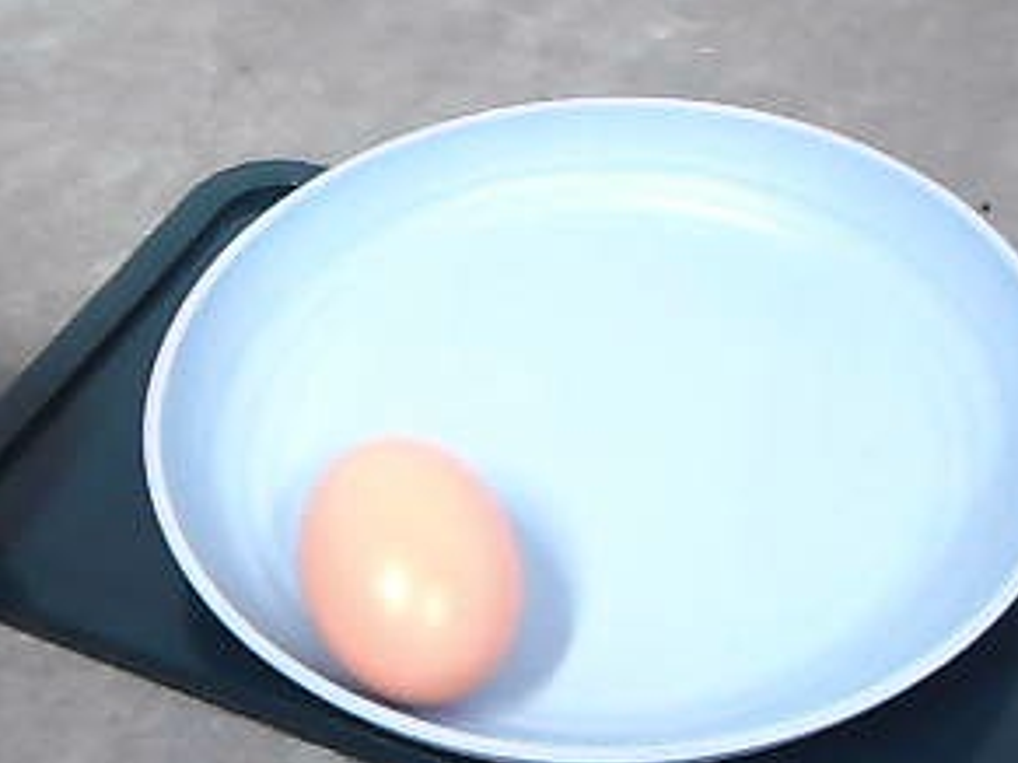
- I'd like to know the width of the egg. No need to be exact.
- roughly 42 millimetres
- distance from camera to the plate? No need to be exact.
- Around 365 millimetres.
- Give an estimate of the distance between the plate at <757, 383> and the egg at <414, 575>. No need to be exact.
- Roughly 113 millimetres in a straight line.
